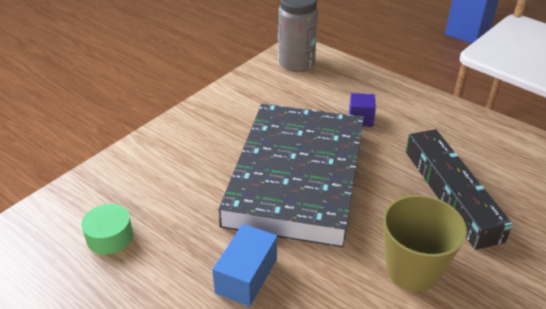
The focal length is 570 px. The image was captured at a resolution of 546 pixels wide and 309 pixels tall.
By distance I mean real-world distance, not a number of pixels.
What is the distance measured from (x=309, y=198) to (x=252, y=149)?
0.395ft

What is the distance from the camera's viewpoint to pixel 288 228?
68.2 centimetres

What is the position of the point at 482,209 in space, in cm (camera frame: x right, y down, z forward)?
(25.4, 6.7, 68.1)

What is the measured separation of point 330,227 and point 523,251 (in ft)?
0.78

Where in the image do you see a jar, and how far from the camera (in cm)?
(297, 31), 92.4 cm

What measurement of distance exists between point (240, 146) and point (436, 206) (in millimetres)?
309

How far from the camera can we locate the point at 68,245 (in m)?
0.68

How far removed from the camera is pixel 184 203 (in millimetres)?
737

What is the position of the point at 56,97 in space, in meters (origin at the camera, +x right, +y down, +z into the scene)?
(-0.906, -0.237, 2.399)

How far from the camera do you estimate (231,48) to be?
2.72 m

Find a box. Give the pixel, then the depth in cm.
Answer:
(458,189), 70.8 cm

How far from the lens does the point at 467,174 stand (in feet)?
2.39

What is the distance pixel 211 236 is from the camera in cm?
69.5

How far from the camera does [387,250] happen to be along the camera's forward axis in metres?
0.62

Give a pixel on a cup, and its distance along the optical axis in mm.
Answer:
(421,234), 662 mm

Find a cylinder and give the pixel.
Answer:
(107, 228)

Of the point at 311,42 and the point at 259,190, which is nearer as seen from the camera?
the point at 259,190

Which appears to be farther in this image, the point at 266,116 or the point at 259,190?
the point at 266,116

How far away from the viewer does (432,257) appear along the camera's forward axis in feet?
1.88

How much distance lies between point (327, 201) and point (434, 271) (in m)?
0.16

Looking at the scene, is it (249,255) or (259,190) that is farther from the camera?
(259,190)
